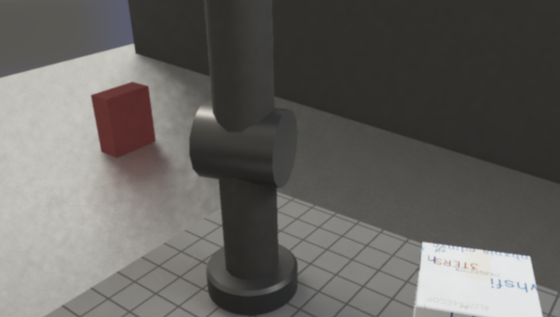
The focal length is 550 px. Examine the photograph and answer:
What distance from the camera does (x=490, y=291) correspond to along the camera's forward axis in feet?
1.090

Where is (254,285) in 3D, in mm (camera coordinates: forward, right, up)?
(599, -28, -139)

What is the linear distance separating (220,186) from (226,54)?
0.479 feet

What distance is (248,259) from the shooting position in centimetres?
59.6

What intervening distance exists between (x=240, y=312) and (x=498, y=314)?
13.54 inches

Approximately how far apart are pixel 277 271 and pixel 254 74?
0.773ft

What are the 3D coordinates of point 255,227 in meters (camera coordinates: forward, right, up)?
(0.579, -0.026, -0.073)

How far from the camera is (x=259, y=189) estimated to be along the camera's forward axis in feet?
1.844

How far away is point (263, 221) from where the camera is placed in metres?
0.580

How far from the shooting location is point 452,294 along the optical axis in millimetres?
331

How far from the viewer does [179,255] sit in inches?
28.02

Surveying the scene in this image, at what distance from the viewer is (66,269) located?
2232 millimetres

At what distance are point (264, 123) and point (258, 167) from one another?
0.139 feet

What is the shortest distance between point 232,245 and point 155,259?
16.0 cm

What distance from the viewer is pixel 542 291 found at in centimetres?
63.1

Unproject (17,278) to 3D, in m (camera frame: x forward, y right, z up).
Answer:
(2.186, -1.041, -0.477)

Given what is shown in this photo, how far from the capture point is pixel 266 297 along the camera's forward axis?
59.4 centimetres

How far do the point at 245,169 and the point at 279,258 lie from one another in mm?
155
